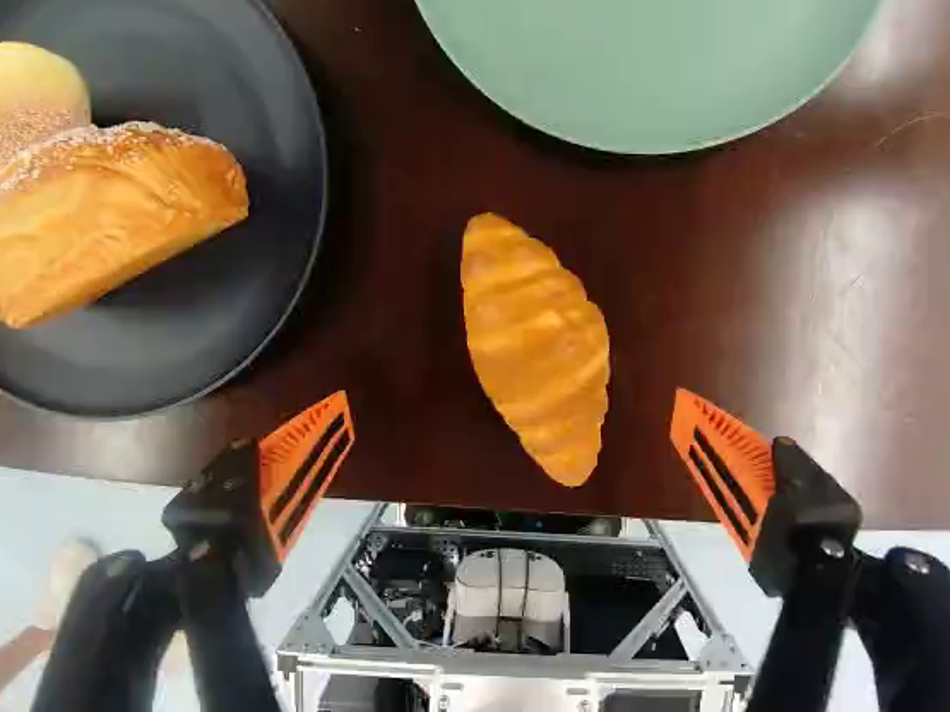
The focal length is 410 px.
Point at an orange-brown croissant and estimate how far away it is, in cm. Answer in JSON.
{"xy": [536, 350], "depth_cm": 18.4}
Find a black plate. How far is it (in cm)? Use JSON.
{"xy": [117, 379], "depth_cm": 22.5}
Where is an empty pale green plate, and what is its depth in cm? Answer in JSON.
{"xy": [649, 19], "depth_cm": 21.3}
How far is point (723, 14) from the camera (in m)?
0.212
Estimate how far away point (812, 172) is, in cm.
22.2
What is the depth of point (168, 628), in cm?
10.9
